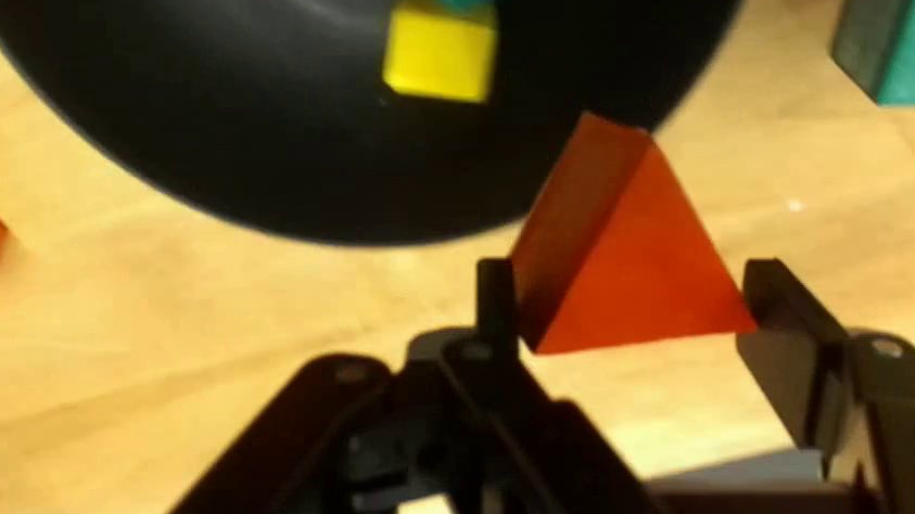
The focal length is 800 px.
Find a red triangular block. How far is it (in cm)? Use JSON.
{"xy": [622, 279], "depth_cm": 15.0}
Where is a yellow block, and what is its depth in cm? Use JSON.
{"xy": [439, 56], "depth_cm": 21.9}
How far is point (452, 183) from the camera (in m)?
0.222
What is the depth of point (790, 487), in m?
0.098
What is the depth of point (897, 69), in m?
0.223
